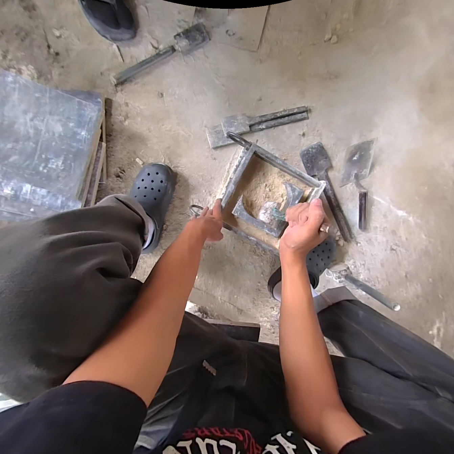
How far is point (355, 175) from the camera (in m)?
0.620
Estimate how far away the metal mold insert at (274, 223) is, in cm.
57.0
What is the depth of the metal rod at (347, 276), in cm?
59.3
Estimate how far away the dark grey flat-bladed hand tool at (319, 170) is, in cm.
68.4
